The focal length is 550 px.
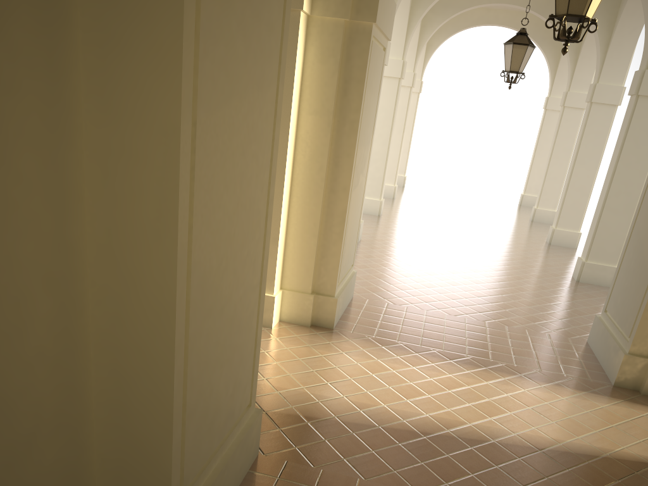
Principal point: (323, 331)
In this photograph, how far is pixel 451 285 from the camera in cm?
996

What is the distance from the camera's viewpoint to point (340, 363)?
634 cm

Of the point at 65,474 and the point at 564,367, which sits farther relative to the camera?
the point at 564,367

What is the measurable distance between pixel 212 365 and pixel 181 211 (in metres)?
1.06

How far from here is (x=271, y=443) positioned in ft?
15.4

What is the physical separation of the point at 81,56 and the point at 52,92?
0.24 metres

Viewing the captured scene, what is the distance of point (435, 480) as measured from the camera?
14.8 ft

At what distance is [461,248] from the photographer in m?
13.0

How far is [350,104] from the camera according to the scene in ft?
20.8

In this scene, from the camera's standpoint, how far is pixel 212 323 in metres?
3.08

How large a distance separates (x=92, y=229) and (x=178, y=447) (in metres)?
1.19

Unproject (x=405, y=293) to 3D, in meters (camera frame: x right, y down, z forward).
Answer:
(1.35, -0.63, 9.16)

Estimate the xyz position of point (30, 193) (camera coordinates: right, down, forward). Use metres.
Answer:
(-1.14, -0.53, 2.14)

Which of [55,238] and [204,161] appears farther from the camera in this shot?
[204,161]

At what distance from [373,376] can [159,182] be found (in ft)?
13.5

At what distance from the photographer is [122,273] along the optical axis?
8.44 feet

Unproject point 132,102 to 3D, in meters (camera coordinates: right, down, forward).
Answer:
(-0.79, -0.95, 2.29)

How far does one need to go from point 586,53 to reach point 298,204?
556 inches

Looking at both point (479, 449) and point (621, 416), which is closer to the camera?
point (479, 449)

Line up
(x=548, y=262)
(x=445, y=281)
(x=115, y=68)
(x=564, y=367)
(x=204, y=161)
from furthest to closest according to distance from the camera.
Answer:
(x=548, y=262) → (x=445, y=281) → (x=564, y=367) → (x=204, y=161) → (x=115, y=68)

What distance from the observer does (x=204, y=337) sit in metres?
2.99

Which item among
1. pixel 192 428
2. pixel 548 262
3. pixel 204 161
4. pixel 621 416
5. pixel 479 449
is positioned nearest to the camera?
pixel 204 161

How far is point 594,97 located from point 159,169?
14220 mm
